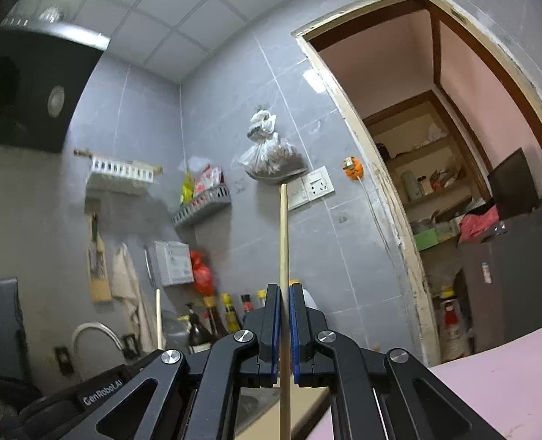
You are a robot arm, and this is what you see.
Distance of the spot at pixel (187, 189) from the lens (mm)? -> 901mm
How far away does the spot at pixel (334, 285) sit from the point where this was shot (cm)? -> 64.2cm
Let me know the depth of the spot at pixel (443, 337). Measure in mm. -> 1094mm
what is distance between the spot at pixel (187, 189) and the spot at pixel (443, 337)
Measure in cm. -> 174.4cm
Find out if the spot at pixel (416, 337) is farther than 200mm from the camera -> Yes
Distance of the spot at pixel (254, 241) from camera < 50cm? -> No
